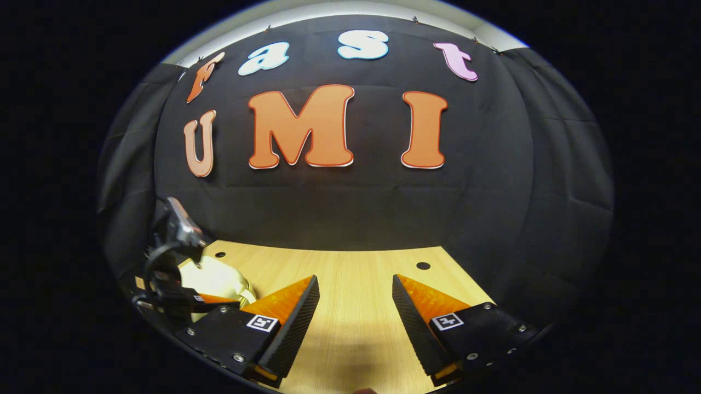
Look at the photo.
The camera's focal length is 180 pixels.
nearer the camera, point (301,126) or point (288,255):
Point (301,126)
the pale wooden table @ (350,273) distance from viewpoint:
49.9 centimeters
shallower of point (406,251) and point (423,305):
Point (423,305)
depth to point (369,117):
45.6 centimeters
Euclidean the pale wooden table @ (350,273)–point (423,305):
45.0 centimeters
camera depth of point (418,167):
51.2 centimeters
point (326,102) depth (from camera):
43.5 centimeters
